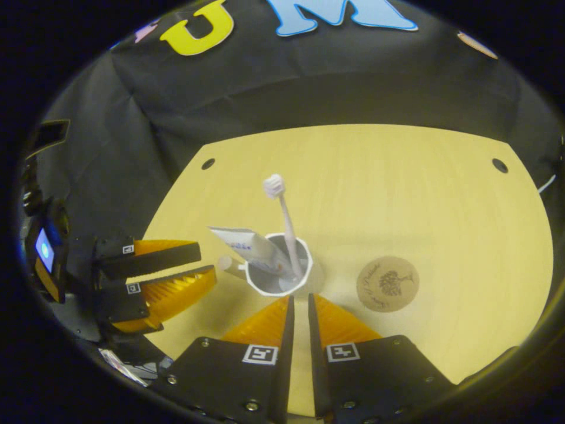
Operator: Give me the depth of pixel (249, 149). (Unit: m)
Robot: 0.571 m, roughly.
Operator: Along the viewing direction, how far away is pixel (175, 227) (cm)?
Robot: It's roughly 46.7 cm from the lens.
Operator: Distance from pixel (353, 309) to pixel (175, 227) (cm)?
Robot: Somewhere around 48.3 cm.
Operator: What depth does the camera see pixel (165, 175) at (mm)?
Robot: Estimated at 858 mm.
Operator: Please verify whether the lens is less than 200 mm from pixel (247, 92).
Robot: no
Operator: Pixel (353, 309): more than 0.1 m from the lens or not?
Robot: yes
